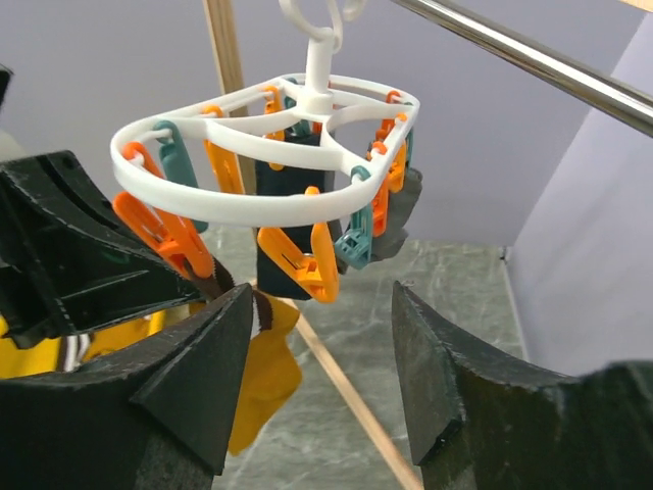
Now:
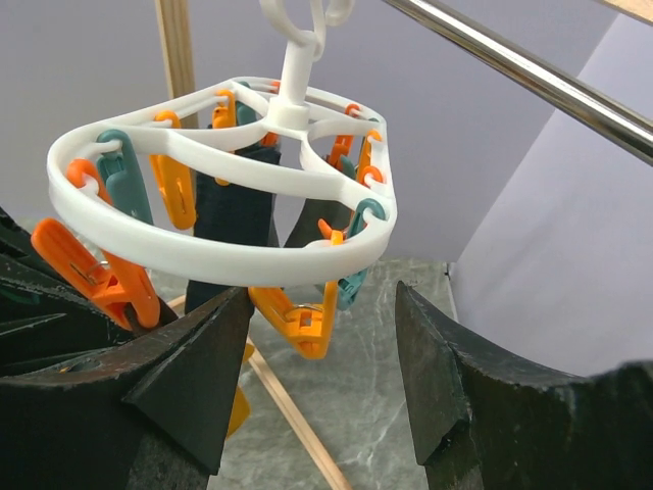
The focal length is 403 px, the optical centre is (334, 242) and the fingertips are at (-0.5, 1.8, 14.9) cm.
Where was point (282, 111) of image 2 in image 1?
[308, 99]
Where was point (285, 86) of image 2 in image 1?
[309, 77]
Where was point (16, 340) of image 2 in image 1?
[113, 291]
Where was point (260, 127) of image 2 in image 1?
[290, 114]
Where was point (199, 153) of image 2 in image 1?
[231, 137]
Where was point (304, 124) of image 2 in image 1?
[328, 109]
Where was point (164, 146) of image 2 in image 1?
[205, 132]
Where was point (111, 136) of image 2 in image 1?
[163, 125]
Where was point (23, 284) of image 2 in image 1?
[118, 245]
